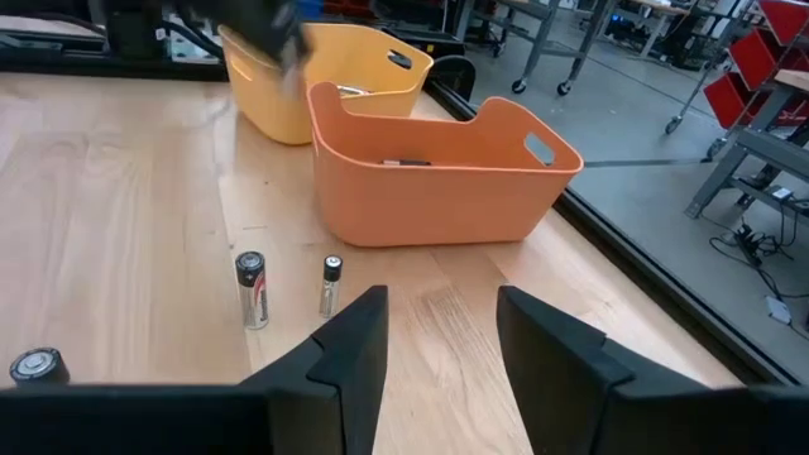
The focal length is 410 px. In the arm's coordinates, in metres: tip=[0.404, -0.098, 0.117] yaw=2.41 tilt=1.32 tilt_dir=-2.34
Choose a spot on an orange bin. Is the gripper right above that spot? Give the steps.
Orange bin: at (435, 177)
Where the gripper would land: below the image
Error right in the image ~ 0.013 m
Error up in the image ~ 0.156 m
Image right, in the arm's axes = (cos(yaw), sin(yaw)) = (cos(2.41), sin(2.41)) = (-0.744, 0.668)
Image up, in the arm's axes = (-sin(yaw), cos(yaw)) = (-0.668, -0.744)
Move = error right * image right + error up * image up = 0.013 * (-0.744, 0.668) + 0.156 * (-0.668, -0.744) = (-0.114, -0.107) m
Target = tip + move = (0.404, -0.098) + (-0.114, -0.107) = (0.290, -0.205) m
Distance to move = sqrt((-0.114)**2 + (-0.107)**2) = 0.156 m
Lined up (within 0.02 m)? 0.156 >= 0.02, so no
